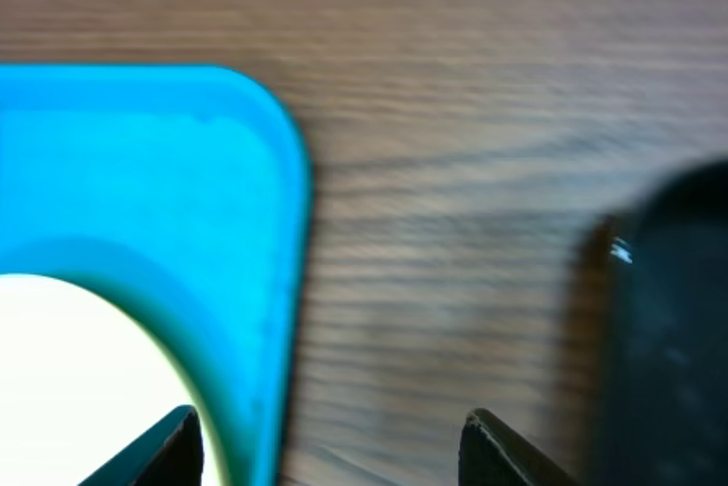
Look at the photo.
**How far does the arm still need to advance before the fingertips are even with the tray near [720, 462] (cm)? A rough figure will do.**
4 cm

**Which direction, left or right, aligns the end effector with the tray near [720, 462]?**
right

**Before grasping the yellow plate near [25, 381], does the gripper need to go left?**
yes

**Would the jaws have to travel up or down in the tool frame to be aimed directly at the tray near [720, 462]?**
down

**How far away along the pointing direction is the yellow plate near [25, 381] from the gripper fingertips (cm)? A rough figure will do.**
10 cm

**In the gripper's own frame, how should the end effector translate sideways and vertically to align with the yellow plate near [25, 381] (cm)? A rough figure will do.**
13 cm to the left and 7 cm down

